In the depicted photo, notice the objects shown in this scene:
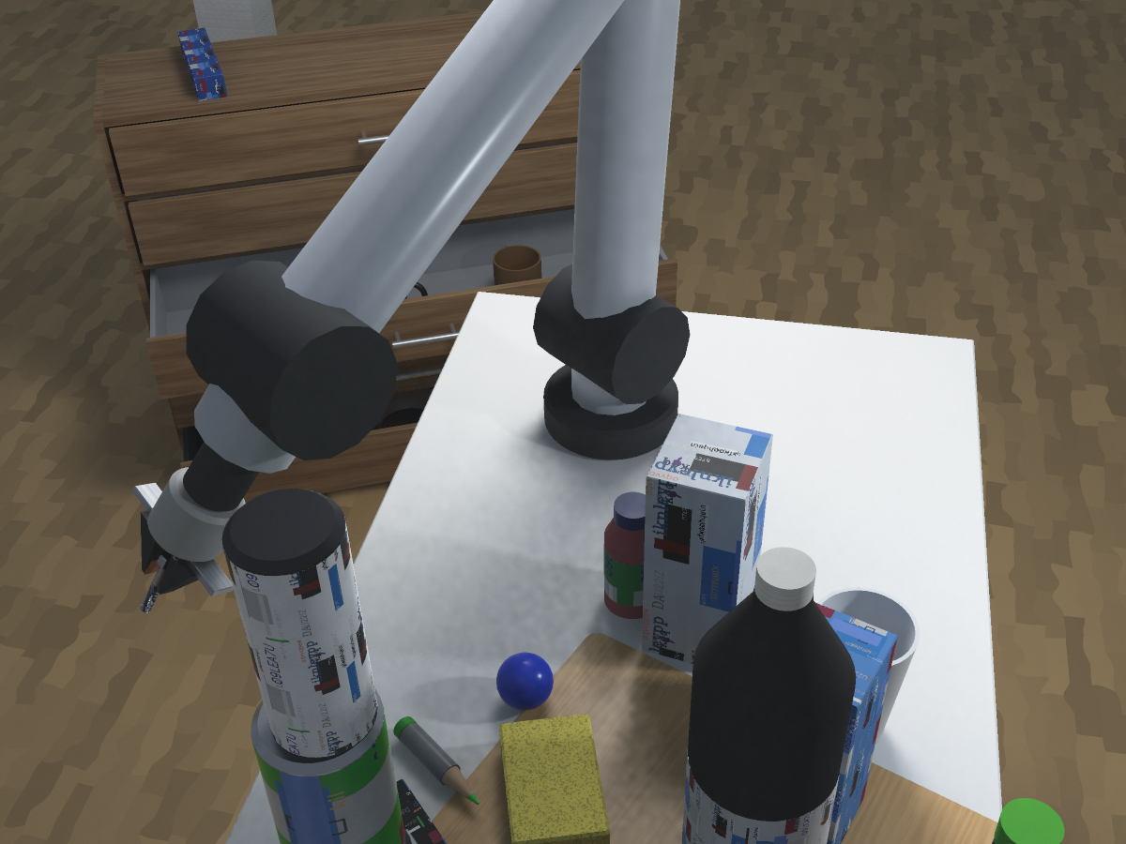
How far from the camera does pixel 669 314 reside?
3.767ft

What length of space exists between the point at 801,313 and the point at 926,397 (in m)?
1.406

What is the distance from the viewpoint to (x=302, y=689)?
1.956 ft

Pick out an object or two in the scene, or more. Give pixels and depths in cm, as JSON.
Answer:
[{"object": "box", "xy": [701, 530], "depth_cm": 92.9}, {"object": "bottle", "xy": [625, 556], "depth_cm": 101.5}]

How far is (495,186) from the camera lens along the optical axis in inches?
85.71

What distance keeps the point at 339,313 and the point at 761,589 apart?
13.05 inches

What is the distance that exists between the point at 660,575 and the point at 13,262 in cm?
233.7

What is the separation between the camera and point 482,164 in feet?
2.908

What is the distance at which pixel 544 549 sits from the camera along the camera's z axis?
112.2 cm

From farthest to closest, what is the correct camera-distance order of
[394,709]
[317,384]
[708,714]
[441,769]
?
[394,709] > [441,769] > [317,384] > [708,714]

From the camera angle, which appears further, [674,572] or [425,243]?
[674,572]

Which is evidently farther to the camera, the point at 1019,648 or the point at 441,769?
the point at 1019,648

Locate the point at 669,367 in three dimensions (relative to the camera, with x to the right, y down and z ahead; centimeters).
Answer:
(9.6, -5.0, 118.7)

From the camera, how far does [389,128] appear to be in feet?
6.789

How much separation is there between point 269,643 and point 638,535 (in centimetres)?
46.9

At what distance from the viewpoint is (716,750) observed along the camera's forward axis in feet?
2.343

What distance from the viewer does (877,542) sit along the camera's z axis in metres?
1.120

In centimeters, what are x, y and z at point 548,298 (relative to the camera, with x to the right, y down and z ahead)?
(-1.3, -11.1, 117.9)
